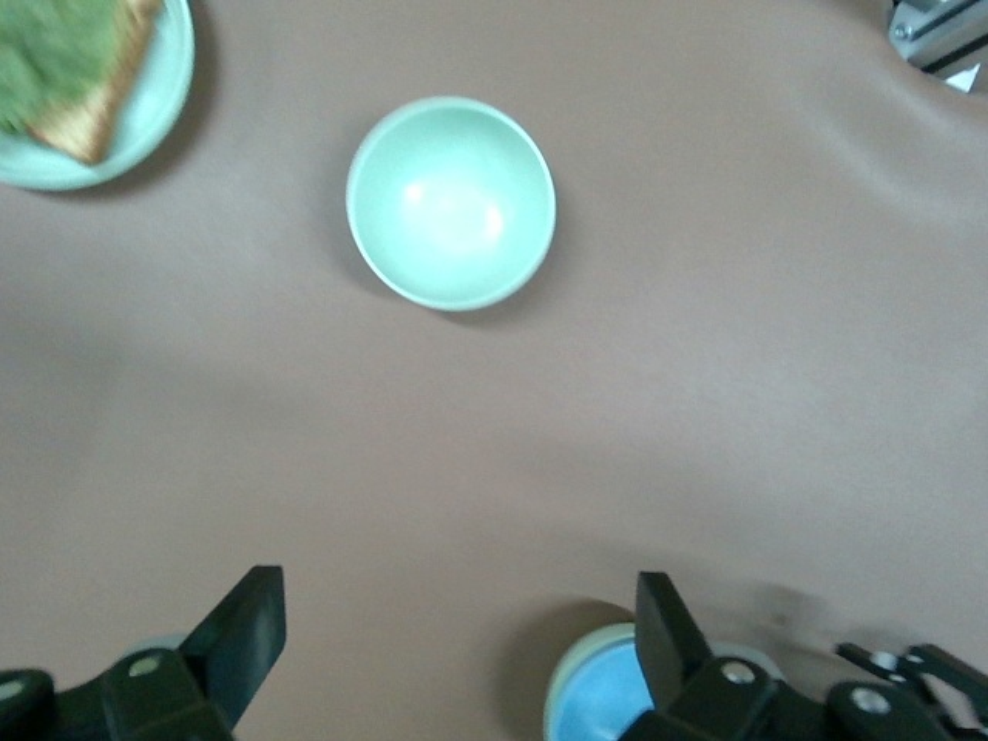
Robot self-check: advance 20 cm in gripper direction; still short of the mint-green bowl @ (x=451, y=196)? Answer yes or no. Yes
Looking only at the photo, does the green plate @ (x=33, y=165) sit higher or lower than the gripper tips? Higher
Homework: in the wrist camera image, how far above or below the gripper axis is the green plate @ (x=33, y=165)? 18.5 cm up
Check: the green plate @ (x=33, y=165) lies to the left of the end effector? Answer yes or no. Yes
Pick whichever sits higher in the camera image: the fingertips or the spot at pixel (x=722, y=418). The spot at pixel (x=722, y=418)
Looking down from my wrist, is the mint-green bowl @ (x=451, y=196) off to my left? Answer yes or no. Yes
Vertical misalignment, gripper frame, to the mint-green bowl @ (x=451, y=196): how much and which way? 16.9 cm up
